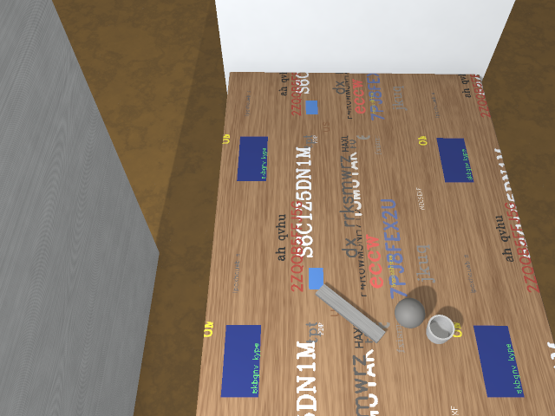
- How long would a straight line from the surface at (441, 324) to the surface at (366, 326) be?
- 10.9 centimeters
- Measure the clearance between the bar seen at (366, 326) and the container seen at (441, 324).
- 5.8 centimeters
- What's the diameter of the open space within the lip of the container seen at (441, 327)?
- 3.2 centimeters
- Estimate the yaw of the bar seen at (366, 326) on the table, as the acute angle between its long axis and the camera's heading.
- 47 deg
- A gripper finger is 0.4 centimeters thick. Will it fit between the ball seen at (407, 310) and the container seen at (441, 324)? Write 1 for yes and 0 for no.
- 1
